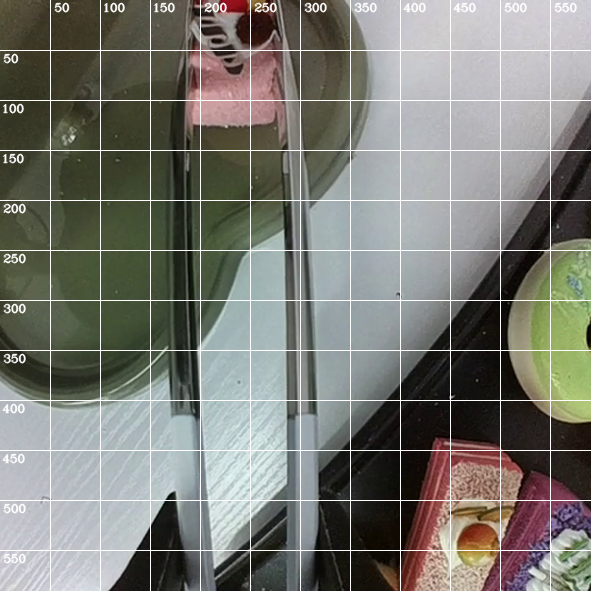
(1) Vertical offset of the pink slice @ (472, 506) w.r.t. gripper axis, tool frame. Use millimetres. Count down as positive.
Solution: +22
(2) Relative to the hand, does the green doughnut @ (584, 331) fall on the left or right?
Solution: right
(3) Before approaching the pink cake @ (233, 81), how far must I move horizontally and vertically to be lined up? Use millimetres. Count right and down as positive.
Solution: (-5, -94)
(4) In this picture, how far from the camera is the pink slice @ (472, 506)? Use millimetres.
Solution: 112
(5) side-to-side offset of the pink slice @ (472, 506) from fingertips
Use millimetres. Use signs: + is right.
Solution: +70
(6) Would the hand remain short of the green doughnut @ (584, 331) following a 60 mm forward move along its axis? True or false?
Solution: false
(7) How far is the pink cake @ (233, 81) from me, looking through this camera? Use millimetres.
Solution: 117
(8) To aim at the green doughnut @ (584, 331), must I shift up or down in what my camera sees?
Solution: up
